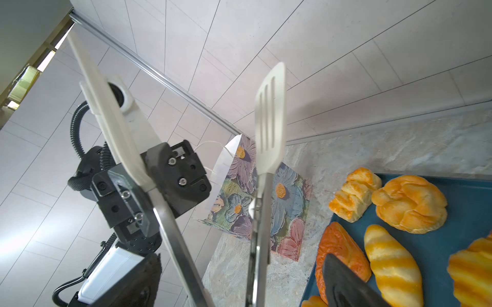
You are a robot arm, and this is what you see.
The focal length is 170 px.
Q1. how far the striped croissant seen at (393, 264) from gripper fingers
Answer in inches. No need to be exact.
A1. About 12 in straight-line.

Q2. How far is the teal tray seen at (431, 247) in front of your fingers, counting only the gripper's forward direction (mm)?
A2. Approx. 117 mm.

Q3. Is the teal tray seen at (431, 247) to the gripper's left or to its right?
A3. Pretty sure it's right.

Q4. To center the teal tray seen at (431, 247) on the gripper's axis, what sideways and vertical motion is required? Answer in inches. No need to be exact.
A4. Move 12 in right and 5 in down.

